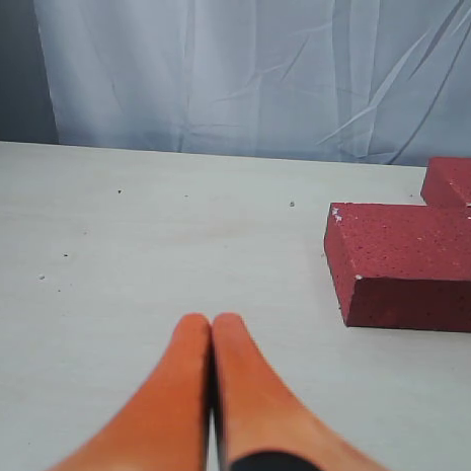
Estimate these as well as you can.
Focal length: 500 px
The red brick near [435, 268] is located 32 centimeters from the end effector's fingertips.
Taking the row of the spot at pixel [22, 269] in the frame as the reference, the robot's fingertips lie below it.
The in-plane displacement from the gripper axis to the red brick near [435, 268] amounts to 18 centimeters to the right and 10 centimeters down.
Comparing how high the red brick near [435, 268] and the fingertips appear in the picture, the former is higher.
